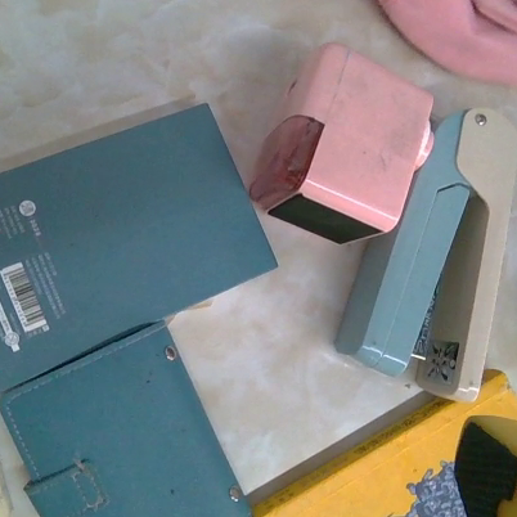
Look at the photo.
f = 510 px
**Estimate the pink box seen at <345, 147>'s real width, not how big it looks in the image. If something is missing from the image, reply 'N/A'.**
I'd say 6.5 cm.

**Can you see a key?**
no

**Can you see the teal snap wallet?**
yes

